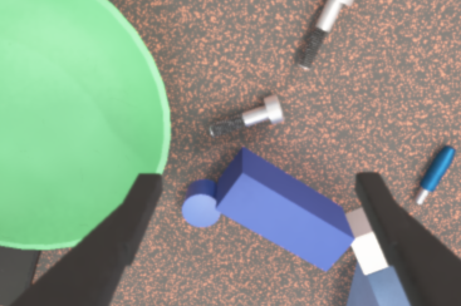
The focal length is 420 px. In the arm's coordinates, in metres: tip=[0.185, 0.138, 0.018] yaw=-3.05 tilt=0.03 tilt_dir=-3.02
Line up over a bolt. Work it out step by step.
Bolt: at (250, 117)
Spot straight below the gripper: (252, 103)
Gap right in the picture ≈ -0.001 m
Gap up in the picture ≈ -0.004 m
Picture right, in the arm's axes = (cos(yaw), sin(yaw)) = (cos(-3.05), sin(-3.05)) = (-0.996, -0.091)
Picture up, in the arm's axes = (-sin(yaw), cos(yaw)) = (0.091, -0.996)
Move = gap right · picture right + gap up · picture up = -0.001 · (-0.996, -0.091) + (-0.004) · (0.091, -0.996) = (0.001, 0.004) m
Goal = tip + move = (0.185, 0.138) + (0.001, 0.004) = (0.186, 0.142) m
Distance to move = √(0.001² + 0.004²) = 0.004 m
Lined up before the move (within 0.02 m)? 0.004 < 0.02, so yes
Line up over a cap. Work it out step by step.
Cap: at (201, 203)
Spot straight below the gripper: (252, 103)
Gap right in the picture ≈ -0.029 m
Gap up in the picture ≈ -0.053 m
Picture right, in the arm's axes = (cos(yaw), sin(yaw)) = (cos(-3.05), sin(-3.05)) = (-0.996, -0.091)
Picture up, in the arm's axes = (-sin(yaw), cos(yaw)) = (0.091, -0.996)
Move = gap right · picture right + gap up · picture up = -0.029 · (-0.996, -0.091) + (-0.053) · (0.091, -0.996) = (0.024, 0.055) m
Goal = tip + move = (0.185, 0.138) + (0.024, 0.055) = (0.209, 0.193) m
Distance to move = √(0.024² + 0.055²) = 0.060 m
Lined up before the move (within 0.02 m)? 0.060 ≥ 0.02, so no
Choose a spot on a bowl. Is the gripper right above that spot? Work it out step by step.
Bowl: at (34, 100)
Spot straight below the gripper: (252, 103)
Gap right in the picture ≈ -0.117 m
Gap up in the picture ≈ 0.004 m
Picture right, in the arm's axes = (cos(yaw), sin(yaw)) = (cos(-3.05), sin(-3.05)) = (-0.996, -0.091)
Picture up, in the arm's axes = (-sin(yaw), cos(yaw)) = (0.091, -0.996)
Move = gap right · picture right + gap up · picture up = -0.117 · (-0.996, -0.091) + 0.004 · (0.091, -0.996) = (0.117, 0.007) m
Goal = tip + move = (0.185, 0.138) + (0.117, 0.007) = (0.302, 0.145) m
Distance to move = √(0.117² + 0.007²) = 0.117 m
Lined up (within 0.02 m)? 0.117 ≥ 0.02, so no
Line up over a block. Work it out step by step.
Block: at (283, 210)
Spot straight below the gripper: (252, 103)
Gap right in the picture ≈ 0.015 m
Gap up in the picture ≈ -0.048 m
Picture right, in the arm's axes = (cos(yaw), sin(yaw)) = (cos(-3.05), sin(-3.05)) = (-0.996, -0.091)
Picture up, in the arm's axes = (-sin(yaw), cos(yaw)) = (0.091, -0.996)
Move = gap right · picture right + gap up · picture up = 0.015 · (-0.996, -0.091) + (-0.048) · (0.091, -0.996) = (-0.019, 0.046) m
Goal = tip + move = (0.185, 0.138) + (-0.019, 0.046) = (0.166, 0.184) m
Distance to move = √((-0.019)² + 0.046²) = 0.050 m
Lined up before the move (within 0.02 m)? 0.050 ≥ 0.02, so no
